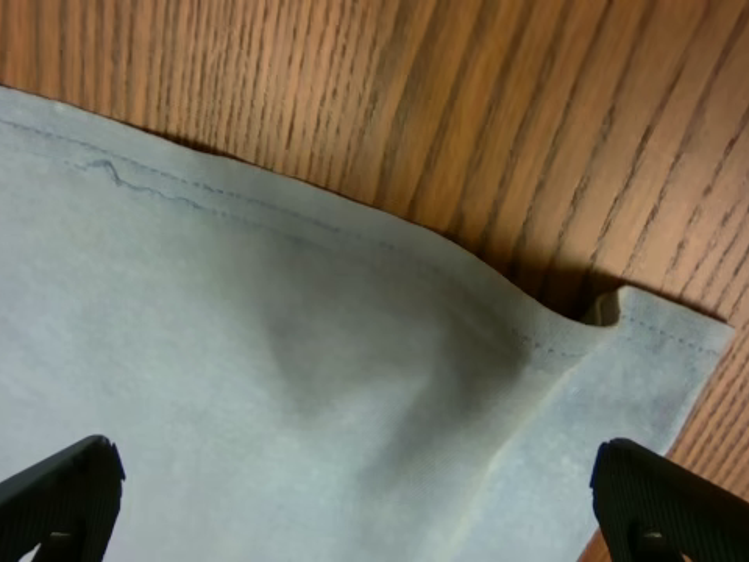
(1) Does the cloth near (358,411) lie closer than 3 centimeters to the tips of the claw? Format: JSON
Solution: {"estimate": false}
